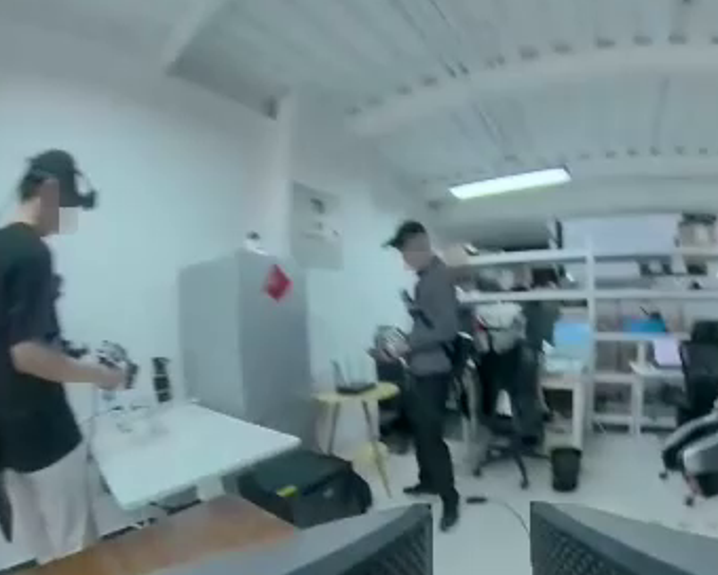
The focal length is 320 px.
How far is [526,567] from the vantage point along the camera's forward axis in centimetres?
98.9

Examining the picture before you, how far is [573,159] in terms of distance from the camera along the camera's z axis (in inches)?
113.21

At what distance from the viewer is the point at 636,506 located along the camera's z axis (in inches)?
43.86

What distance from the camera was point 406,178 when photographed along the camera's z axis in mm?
3869

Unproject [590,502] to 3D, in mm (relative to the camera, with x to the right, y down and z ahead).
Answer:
(1346, 1336, 1316)

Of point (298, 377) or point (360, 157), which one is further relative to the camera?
point (360, 157)

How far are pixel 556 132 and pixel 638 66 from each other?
119.3cm

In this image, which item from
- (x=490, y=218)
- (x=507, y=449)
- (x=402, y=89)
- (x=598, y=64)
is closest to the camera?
(x=598, y=64)

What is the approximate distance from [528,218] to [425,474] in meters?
3.228

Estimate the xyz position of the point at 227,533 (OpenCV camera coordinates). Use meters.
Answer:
(-0.318, 0.488, 0.577)

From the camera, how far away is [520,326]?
1.857 m

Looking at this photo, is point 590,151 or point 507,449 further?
point 590,151

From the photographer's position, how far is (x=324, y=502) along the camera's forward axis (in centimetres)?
130.3

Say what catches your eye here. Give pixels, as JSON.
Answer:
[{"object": "person", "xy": [39, 356]}]

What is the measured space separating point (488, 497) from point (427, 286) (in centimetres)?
143.0

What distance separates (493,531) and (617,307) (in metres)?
2.942

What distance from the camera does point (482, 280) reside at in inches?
150.65

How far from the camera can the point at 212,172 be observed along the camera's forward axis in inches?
85.88
